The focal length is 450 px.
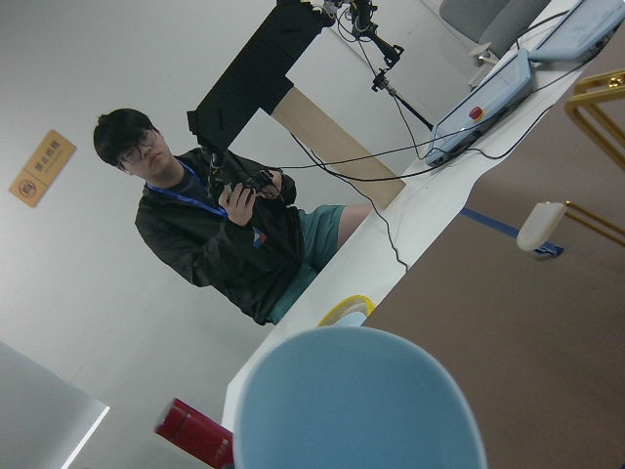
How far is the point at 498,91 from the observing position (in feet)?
3.345

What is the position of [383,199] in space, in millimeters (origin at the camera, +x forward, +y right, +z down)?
(1218, 190, -98)

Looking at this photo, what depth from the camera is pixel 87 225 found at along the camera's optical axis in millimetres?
2385

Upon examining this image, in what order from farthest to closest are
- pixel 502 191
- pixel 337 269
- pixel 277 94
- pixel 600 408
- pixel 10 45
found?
pixel 10 45 > pixel 337 269 > pixel 277 94 > pixel 502 191 > pixel 600 408

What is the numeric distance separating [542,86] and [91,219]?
219.9cm

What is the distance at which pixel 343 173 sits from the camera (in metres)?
1.191

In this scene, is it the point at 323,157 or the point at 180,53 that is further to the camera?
the point at 180,53

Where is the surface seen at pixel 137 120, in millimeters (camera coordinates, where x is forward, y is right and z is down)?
(1424, -551, -364)

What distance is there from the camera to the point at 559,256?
416mm

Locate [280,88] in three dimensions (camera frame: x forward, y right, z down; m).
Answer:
(1.141, -0.080, -0.373)

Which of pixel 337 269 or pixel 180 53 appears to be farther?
pixel 180 53

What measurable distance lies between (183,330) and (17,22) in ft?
5.765

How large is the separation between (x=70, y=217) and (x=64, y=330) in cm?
63.7

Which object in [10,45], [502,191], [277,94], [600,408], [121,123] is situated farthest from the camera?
[10,45]

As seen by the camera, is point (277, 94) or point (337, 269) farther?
point (337, 269)

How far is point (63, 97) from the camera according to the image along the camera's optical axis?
2.257 m

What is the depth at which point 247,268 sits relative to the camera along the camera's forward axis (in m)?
1.550

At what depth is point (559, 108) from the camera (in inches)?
23.22

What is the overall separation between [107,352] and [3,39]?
1681 millimetres

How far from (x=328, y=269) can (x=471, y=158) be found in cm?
50.8

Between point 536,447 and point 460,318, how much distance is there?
17.4 centimetres

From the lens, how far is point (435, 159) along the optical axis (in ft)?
3.575

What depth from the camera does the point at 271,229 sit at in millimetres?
1553
